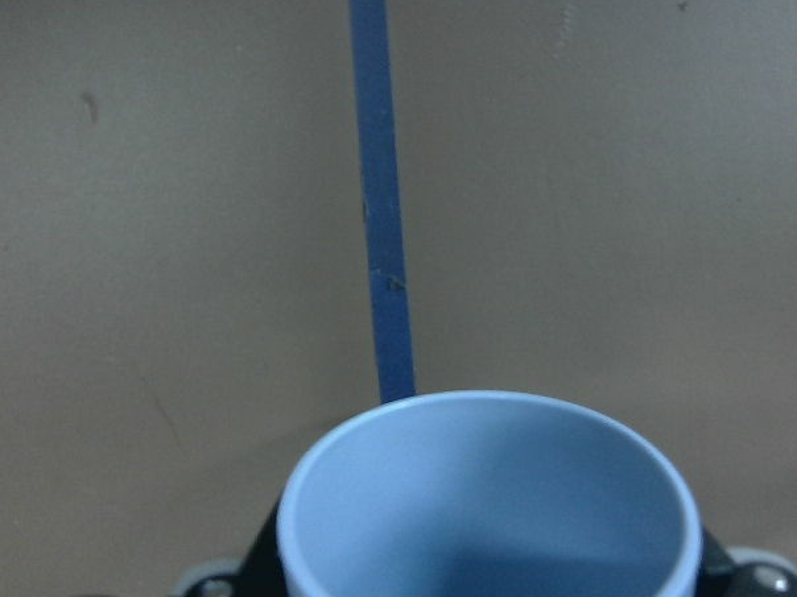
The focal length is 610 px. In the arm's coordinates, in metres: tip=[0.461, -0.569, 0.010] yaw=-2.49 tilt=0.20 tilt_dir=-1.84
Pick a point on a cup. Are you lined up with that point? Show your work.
Cup: at (462, 492)
Spot straight below the gripper: (470, 503)
Offset right in the image ≈ -0.005 m
Offset up in the image ≈ 0.008 m
Image right, in the arm's axes = (cos(yaw), sin(yaw)) = (cos(-2.49), sin(-2.49)) = (-0.795, -0.606)
Image up, in the arm's axes = (-sin(yaw), cos(yaw)) = (0.606, -0.795)
Move = offset right × image right + offset up × image up = -0.005 × (-0.795, -0.606) + 0.008 × (0.606, -0.795) = (0.009, -0.003) m
New position = tip + move = (0.461, -0.569) + (0.009, -0.003) = (0.470, -0.572) m
Distance to move = √(0.009² + (-0.003)²) = 0.009 m
Lined up (within 0.02 m)? 0.009 < 0.02, so yes
